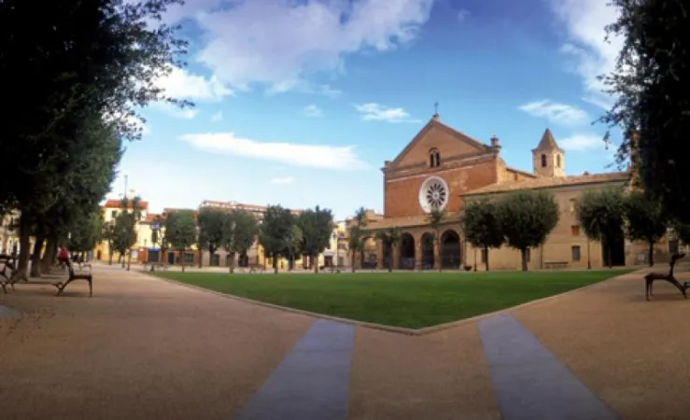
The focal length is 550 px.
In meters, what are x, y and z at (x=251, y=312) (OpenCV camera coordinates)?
(-2.33, 2.55, 13.80)

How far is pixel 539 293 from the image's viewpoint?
18.3 m

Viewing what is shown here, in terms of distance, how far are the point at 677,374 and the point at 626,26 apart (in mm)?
9408

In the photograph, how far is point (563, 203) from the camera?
64.9 metres

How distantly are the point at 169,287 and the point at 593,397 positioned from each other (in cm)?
2206

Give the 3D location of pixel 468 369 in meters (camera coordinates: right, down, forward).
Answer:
(1.64, 2.12, 7.37)

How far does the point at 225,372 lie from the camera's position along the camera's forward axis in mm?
7102

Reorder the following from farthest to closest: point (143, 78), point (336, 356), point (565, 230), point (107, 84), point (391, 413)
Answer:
1. point (565, 230)
2. point (143, 78)
3. point (107, 84)
4. point (336, 356)
5. point (391, 413)

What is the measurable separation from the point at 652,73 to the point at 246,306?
37.6 feet

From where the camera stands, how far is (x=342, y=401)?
5.80 meters

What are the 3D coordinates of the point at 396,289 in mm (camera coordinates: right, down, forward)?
(2009, 3123, 21672)

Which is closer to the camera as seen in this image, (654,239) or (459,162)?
(654,239)

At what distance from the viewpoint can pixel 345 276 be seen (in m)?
39.6

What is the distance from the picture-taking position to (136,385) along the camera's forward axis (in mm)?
6293

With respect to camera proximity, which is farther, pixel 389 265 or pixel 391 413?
pixel 389 265

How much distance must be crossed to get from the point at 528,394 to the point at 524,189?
196ft

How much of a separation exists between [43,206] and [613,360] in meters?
15.2

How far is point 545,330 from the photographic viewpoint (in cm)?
1023

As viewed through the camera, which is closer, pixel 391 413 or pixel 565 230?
pixel 391 413

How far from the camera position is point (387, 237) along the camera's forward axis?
256 feet

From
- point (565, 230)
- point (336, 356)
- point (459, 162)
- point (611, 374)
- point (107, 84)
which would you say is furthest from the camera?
point (459, 162)

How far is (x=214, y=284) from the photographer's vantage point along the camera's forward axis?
2731 cm

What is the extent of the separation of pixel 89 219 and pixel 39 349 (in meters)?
26.4
